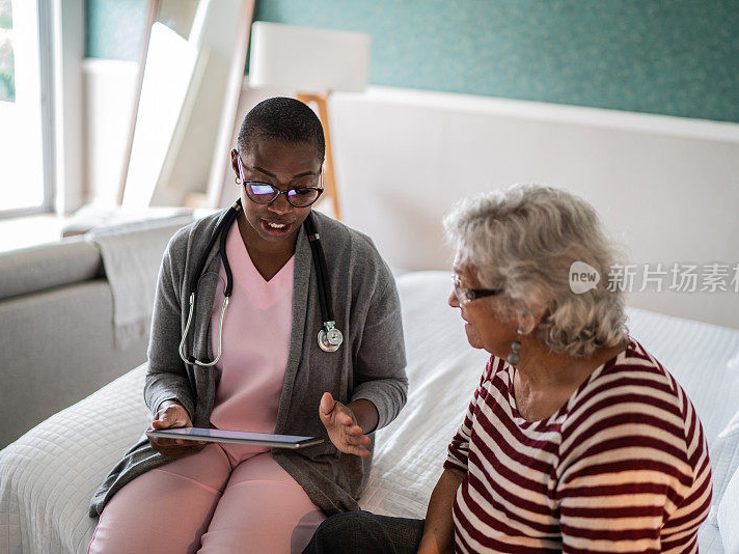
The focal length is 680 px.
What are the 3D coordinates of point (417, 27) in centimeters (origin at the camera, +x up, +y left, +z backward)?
(130, -25, -352)

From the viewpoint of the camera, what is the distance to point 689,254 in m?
3.09

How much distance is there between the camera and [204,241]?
4.54ft

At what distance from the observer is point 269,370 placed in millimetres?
1321

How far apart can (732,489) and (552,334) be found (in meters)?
0.71

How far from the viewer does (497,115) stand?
3.38 m

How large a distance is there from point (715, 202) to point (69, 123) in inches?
159

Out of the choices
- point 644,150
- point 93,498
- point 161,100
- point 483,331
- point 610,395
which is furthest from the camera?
point 161,100

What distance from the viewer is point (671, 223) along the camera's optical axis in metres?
3.10

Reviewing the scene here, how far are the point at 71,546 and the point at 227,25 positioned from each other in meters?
3.45

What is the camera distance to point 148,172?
4253mm

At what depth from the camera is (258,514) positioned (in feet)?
3.81

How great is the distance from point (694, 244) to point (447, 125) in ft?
4.38

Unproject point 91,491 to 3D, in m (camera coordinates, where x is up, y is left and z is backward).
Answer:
(-0.41, 0.53, -1.31)

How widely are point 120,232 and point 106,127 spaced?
111 inches

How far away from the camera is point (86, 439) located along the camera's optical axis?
1.42 metres

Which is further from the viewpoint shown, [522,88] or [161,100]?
[161,100]

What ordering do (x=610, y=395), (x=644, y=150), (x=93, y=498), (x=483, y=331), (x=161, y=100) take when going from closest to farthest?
(x=610, y=395) < (x=483, y=331) < (x=93, y=498) < (x=644, y=150) < (x=161, y=100)

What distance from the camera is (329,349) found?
1.31 meters

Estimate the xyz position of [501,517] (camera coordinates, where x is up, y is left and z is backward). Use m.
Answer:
(-0.34, -0.19, -0.96)

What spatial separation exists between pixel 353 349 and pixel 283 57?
6.67ft

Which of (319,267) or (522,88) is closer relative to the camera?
(319,267)

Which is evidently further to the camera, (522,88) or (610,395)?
(522,88)
